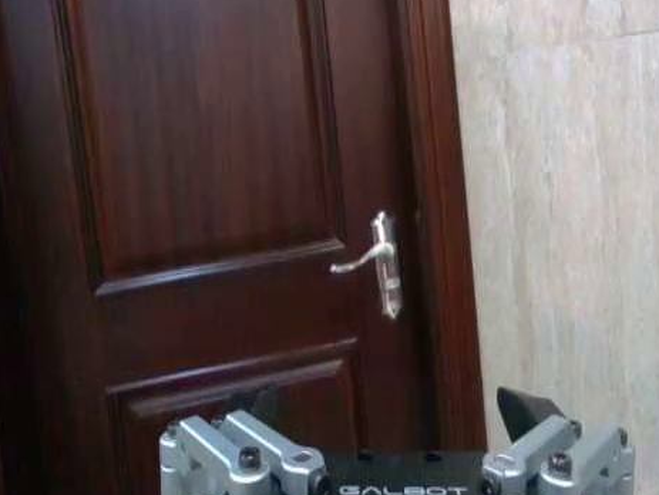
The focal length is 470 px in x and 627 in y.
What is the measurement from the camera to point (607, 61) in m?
0.75

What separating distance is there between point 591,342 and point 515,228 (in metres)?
0.20

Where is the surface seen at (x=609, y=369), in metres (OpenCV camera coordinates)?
(0.485, 0.158, 0.766)

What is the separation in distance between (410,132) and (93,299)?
59.4 centimetres

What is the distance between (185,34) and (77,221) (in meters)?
0.31

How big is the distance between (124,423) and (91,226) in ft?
0.88

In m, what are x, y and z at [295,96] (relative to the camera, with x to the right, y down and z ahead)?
(-0.060, -0.205, 0.841)

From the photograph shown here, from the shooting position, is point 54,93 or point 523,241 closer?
point 523,241

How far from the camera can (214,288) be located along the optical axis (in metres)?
0.85

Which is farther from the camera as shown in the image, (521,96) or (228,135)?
(228,135)

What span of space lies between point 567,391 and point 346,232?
1.436 feet

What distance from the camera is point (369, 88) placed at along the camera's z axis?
0.84 meters

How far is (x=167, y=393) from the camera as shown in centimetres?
85.7

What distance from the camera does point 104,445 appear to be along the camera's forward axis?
85.8 centimetres

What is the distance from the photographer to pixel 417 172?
76.6 cm

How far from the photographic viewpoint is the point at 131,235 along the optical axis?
33.22 inches

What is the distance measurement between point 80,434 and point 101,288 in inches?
7.88

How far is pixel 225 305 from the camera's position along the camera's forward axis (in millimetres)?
854

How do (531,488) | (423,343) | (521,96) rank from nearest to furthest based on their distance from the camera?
(531,488) < (521,96) < (423,343)

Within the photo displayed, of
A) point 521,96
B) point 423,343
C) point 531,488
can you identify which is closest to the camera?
point 531,488

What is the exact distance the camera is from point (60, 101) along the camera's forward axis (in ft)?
2.72

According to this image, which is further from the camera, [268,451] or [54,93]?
[54,93]

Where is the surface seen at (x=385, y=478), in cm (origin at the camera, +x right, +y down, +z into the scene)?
(1.6, 5.1, 13.5)
